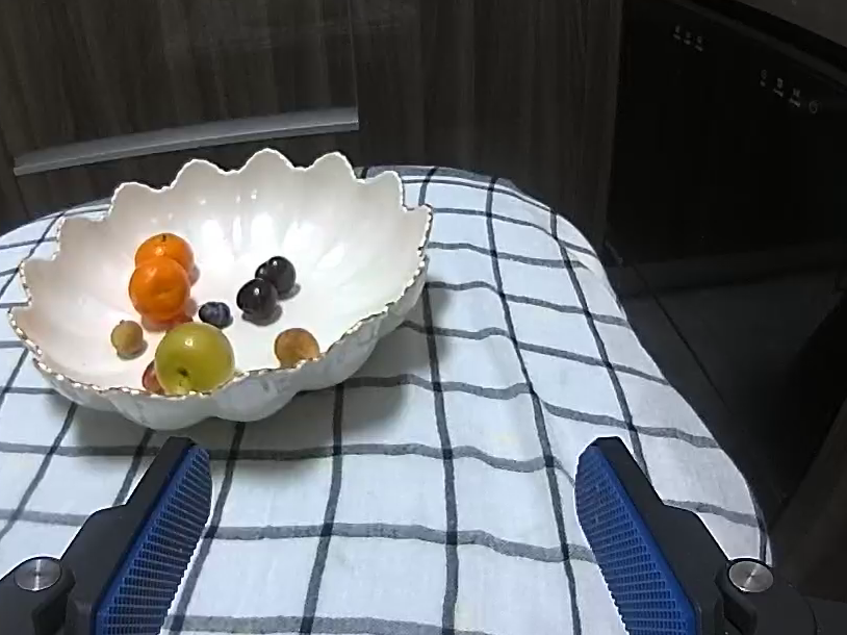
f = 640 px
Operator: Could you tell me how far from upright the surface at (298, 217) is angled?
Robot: about 39 degrees
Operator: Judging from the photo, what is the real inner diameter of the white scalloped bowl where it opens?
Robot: about 269 mm
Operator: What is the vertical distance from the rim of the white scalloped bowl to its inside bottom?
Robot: about 59 mm
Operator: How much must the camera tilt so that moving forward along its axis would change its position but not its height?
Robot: about 37 degrees
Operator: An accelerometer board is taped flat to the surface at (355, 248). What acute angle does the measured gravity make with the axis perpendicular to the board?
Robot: about 43 degrees
